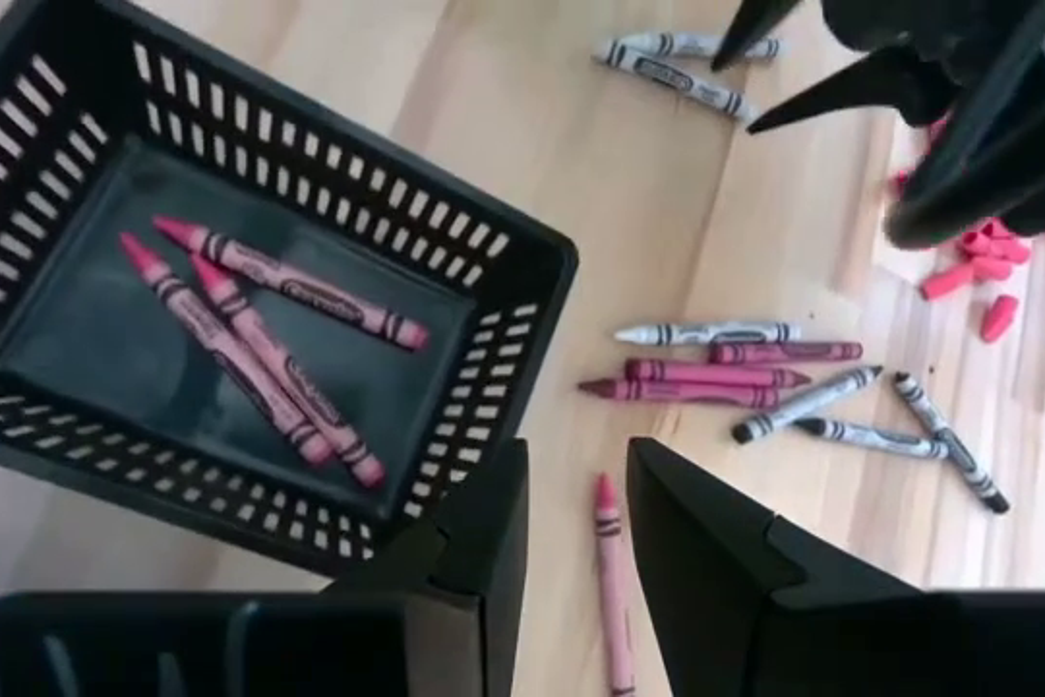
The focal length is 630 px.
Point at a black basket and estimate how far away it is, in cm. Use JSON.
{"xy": [488, 252], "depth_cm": 20.3}
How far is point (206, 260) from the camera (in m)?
0.198
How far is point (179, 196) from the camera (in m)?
0.201
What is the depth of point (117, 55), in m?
0.168
